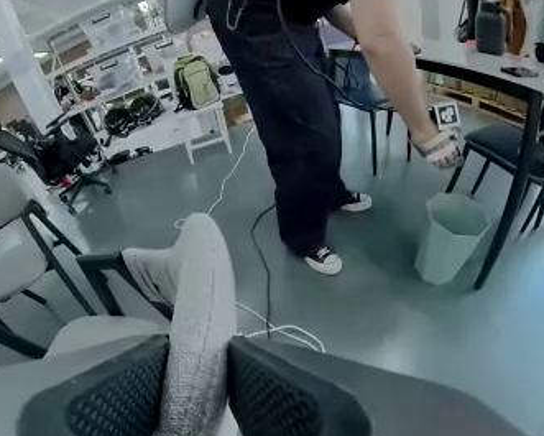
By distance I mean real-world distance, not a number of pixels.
straight-line distance the spot at pixel <48, 183> to the spot at pixel <367, 96> - 247 centimetres
the spot at pixel <20, 51> distance from lens - 121 centimetres
the spot at pixel <367, 96> range from camera - 142 centimetres
range to the spot at pixel <48, 183> - 152 centimetres
camera-to-spot at pixel <424, 201> distance - 134 centimetres
